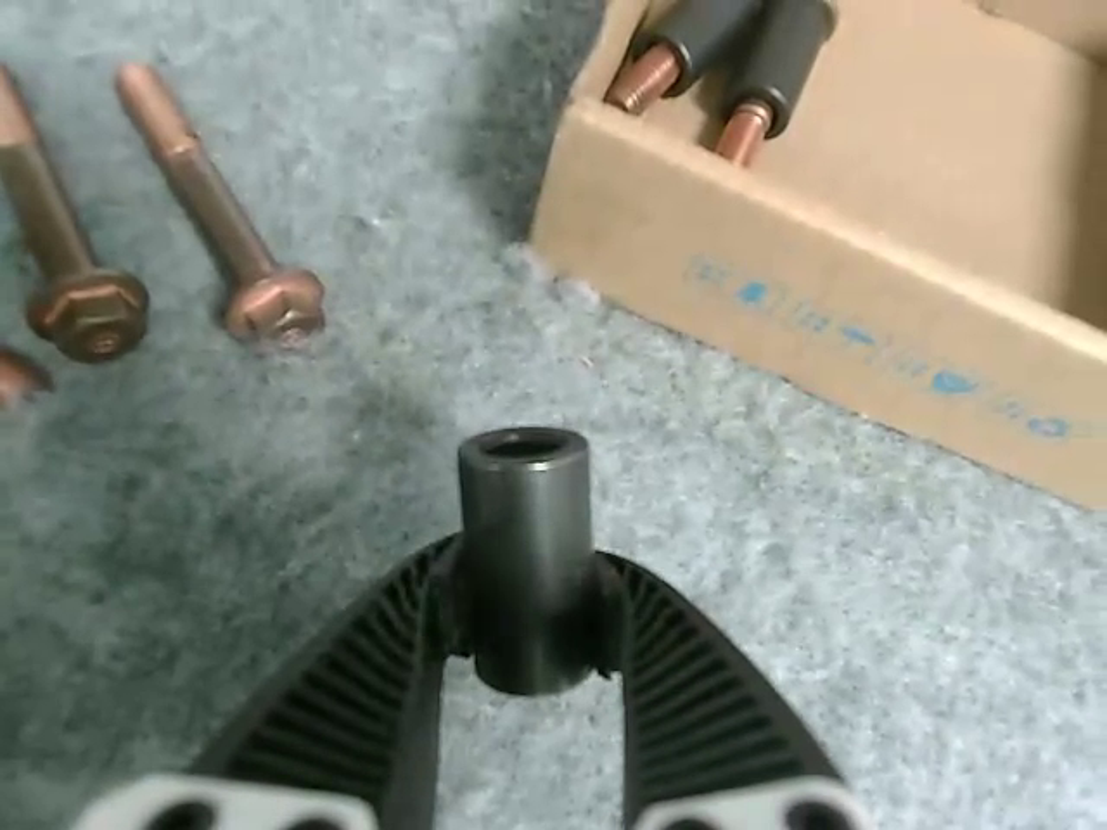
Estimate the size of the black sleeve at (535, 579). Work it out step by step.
Physical size ≈ 3.9 cm
Endpoints: (535, 427), (535, 694)
Size in pixels = 694 − 427 = 267 px
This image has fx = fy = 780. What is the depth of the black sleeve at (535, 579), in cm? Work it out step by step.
Depth = focal length × physical size / size in pixels = 780 × 3.9 / 267 = 11.4 cm
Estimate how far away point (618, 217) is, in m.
0.151
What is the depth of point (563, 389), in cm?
16.9
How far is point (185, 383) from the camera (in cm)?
15.3
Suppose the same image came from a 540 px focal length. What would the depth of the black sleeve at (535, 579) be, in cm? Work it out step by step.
Depth = focal length × physical size / size in pixels = 540 × 3.9 / 267 = 7.9 cm
